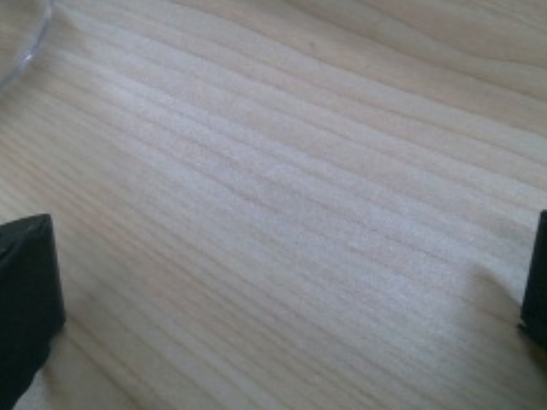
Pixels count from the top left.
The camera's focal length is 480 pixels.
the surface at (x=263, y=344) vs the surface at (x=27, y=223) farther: surface at (x=263, y=344)
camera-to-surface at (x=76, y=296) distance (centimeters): 9.6
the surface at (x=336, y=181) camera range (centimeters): 11.0
